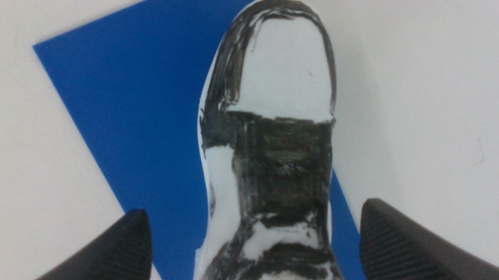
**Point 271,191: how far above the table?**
5.8 centimetres.

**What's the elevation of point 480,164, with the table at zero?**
0.0 centimetres.

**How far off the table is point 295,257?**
7.1 centimetres.

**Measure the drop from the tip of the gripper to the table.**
4.9 centimetres.

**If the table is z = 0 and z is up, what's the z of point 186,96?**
0.0 centimetres.

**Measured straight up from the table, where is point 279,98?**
4.5 centimetres.

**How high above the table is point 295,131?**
4.9 centimetres.

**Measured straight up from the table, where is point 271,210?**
6.1 centimetres.

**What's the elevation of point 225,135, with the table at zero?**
4.3 centimetres.

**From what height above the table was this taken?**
15.8 centimetres.

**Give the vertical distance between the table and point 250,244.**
6.5 centimetres.

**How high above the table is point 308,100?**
4.3 centimetres.

